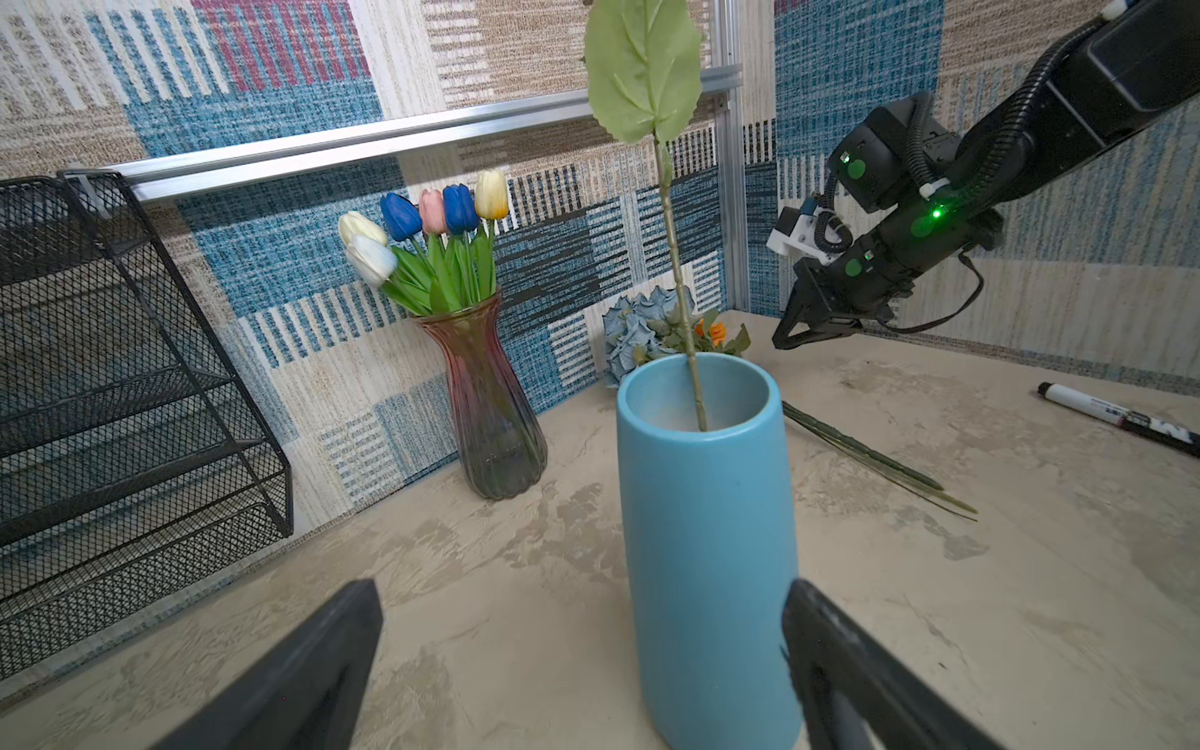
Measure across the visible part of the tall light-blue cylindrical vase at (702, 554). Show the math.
Real span: about 7.7 cm
Edges: (627, 562), (795, 546)
Span in pixels = sqrt((795 - 627)^2 + (562 - 546)^2) = 169 px
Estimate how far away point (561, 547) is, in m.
0.407
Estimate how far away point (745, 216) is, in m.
0.807
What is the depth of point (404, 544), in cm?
45.1
